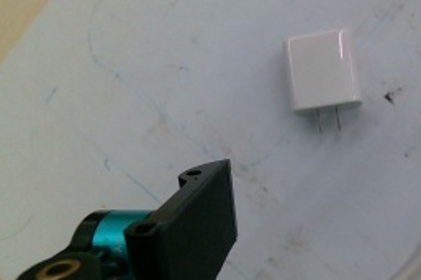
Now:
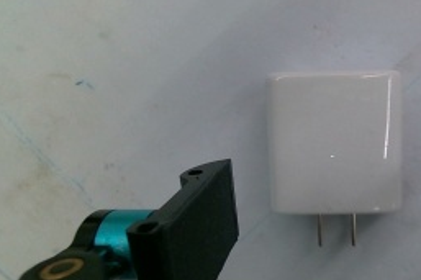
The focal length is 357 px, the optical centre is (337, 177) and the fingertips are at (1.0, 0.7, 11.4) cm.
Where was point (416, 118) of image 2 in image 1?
[369, 60]
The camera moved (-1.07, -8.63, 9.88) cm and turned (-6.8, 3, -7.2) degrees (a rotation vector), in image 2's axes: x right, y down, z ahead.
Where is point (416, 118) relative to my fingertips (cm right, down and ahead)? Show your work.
Match in image 1: (369, 60)
Lens distortion: small
With the camera's turn undone = (369, 60) rotated by (6.8, -3, 7.2) degrees = (369, 16)
Disparity in y = 16 − 118 = -102 px
Pixels from centre = 16 − 177 = -161 px
Depth = (focal length × move down − pixels from centre × move ahead) ÷ disparity = (357 × (-8.63) − (-161) × 9.88) ÷ (-102) = (-3080.91 − (-1590.68)) ÷ (-102) = -1490.23 ÷ (-102) = 14.6 cm
Right of the camera = (x − centre x) × depth ÷ focal length = (416 − 337) × 14.6 ÷ 357 = 3.2 cm
Down from the camera = (y − centre y) × depth ÷ focal length = (118 − 177) × 14.6 ÷ 357 = -2.4 cm
Offset = (right, down, depth) − fingertips = (3.2, -2.4, 14.6) − (1.0, 0.7, 11.4) = (2.2, -3.1, 3.2) cm
Between the fingers? no
